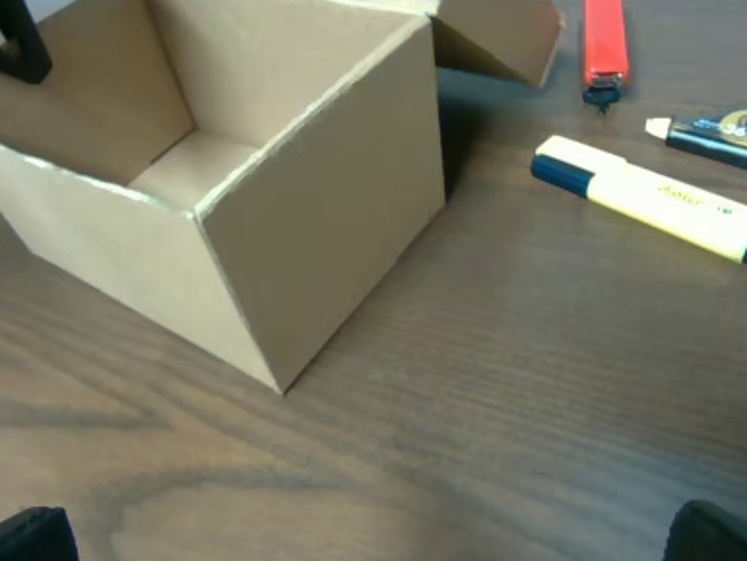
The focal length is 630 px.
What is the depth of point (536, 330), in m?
0.264
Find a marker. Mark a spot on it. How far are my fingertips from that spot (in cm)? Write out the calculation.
Where the fingertips would meet: pixel (361, 553), depth ≈ 9.5 cm
Marker: pixel (738, 230), depth ≈ 26.2 cm
Ahead = object depth − fingertip depth = 26.2 − 9.5 = 16.7 cm
Right of the fingertips ≈ 15.8 cm
Down from the fingertips ≈ -7.3 cm
Distance = √(ahead² + right² + down²) = √(16.7² + 15.8² + (-7.3)²) = 24.1 cm
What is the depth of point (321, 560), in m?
0.218
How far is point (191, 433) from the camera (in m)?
0.260
